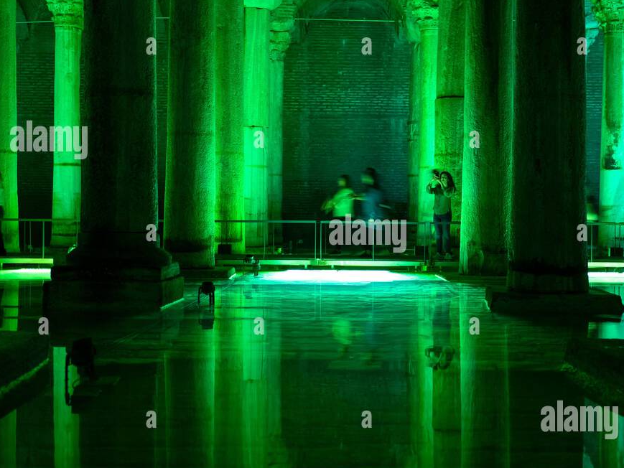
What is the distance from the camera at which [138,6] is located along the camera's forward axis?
10438 mm

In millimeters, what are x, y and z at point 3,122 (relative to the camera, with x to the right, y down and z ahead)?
(-6324, -2284, 21476)

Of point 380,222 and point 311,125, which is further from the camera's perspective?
point 311,125

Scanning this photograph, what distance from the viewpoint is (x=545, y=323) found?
9.27m

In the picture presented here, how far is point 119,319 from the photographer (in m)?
9.86

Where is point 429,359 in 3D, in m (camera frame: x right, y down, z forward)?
(0.82, 0.87, 7.08)

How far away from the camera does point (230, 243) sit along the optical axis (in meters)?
19.6

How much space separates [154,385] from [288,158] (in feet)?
92.6

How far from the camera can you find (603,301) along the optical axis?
31.9 feet

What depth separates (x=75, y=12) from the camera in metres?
24.2

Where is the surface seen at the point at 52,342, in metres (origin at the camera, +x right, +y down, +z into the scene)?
(-2.02, 0.84, 8.08)

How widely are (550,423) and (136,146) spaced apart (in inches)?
261

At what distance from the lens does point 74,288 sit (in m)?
10.3

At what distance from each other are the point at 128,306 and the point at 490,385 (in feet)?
17.1

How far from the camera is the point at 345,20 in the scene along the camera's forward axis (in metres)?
33.6

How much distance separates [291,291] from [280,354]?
6105 millimetres

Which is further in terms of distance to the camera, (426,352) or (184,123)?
(184,123)

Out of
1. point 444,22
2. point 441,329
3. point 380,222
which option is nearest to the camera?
point 441,329

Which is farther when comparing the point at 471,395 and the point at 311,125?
the point at 311,125

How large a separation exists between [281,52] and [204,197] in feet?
56.3

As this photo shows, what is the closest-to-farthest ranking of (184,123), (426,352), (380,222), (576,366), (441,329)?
(576,366) < (426,352) < (441,329) < (184,123) < (380,222)

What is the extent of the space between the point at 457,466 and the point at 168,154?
432 inches

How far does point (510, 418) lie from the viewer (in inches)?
198
